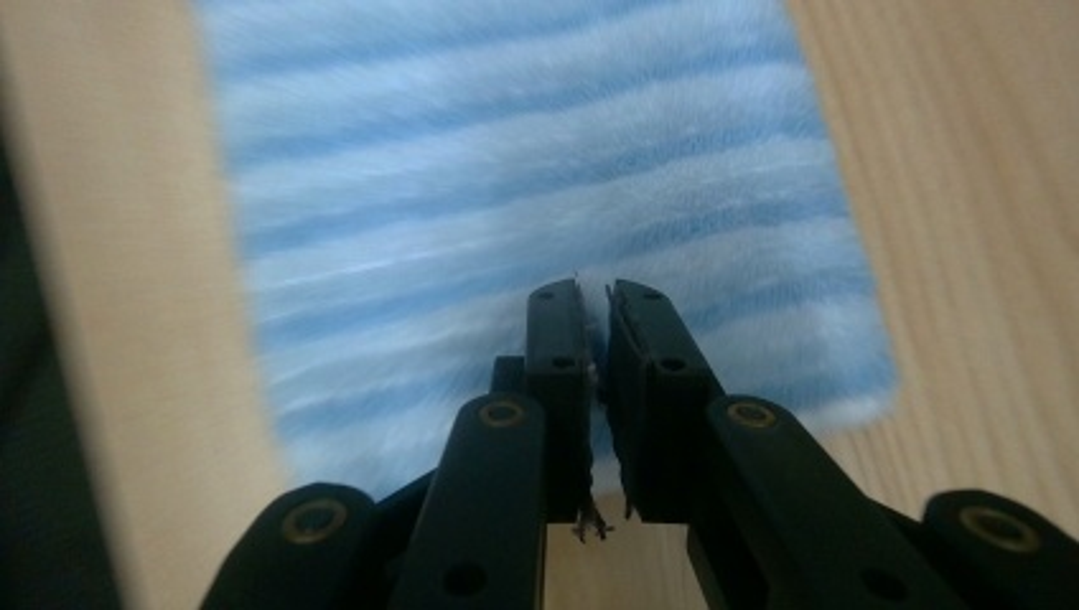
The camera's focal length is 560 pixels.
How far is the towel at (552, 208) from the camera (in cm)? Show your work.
True size ≈ 15.7 cm
Endpoints: (242, 255), (836, 167)
Apparent size = √((836 − 242)² + (255 − 167)²) = 600 px
Depth = focal length × true size / apparent size = 560 × 15.7 / 600 = 14.7 cm
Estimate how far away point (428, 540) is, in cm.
5.3
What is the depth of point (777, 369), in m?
0.145
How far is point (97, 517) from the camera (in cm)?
12.6
